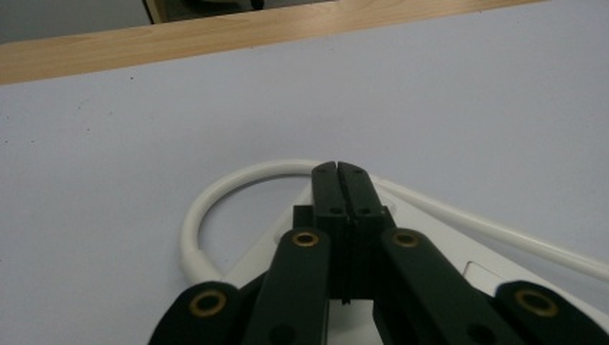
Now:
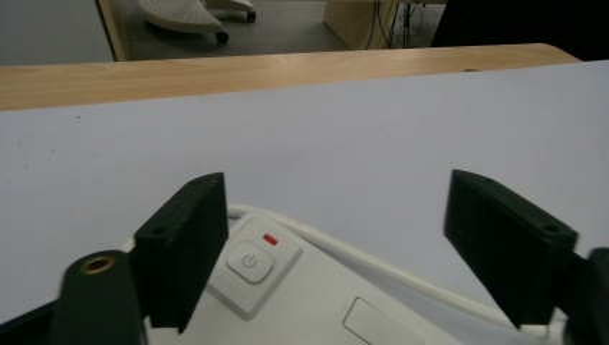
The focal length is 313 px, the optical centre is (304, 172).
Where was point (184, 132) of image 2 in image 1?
[240, 87]
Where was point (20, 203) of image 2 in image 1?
[87, 166]
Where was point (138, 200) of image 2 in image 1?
[201, 160]
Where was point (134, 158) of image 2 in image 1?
[191, 117]
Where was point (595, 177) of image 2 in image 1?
out of view
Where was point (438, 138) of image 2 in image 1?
[531, 78]
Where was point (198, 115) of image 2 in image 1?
[253, 69]
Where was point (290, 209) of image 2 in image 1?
[366, 164]
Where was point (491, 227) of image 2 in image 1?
on the gripper
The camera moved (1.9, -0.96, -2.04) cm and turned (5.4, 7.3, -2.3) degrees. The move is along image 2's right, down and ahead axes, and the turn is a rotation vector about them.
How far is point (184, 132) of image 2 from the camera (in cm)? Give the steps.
Match in image 1: (240, 87)
Lens distortion: small
With the camera's turn undone = (240, 87) rotated by (-5.4, -7.3, 2.3) degrees = (202, 112)
Parallax in y = 112 − 132 = -20 px
Pixels from centre = 112 − 172 = -60 px
Depth = (focal length × move down − pixels from centre × move ahead) ÷ parallax = (313 × (-0.96) − (-60) × (-2.04)) ÷ (-20) = (-300.48 − 122.4) ÷ (-20) = -422.88 ÷ (-20) = 21.1 cm
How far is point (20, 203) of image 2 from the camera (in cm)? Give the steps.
Match in image 1: (87, 166)
Lens distortion: small
With the camera's turn undone = (87, 166) rotated by (-5.4, -7.3, 2.3) degrees = (21, 186)
Parallax in y = 186 − 203 = -17 px
Pixels from centre = 186 − 172 = 14 px
Depth = (focal length × move down − pixels from centre × move ahead) ÷ parallax = (313 × (-0.96) − 14 × (-2.04)) ÷ (-17) = (-300.48 − (-28.56)) ÷ (-17) = -271.92 ÷ (-17) = 16.0 cm
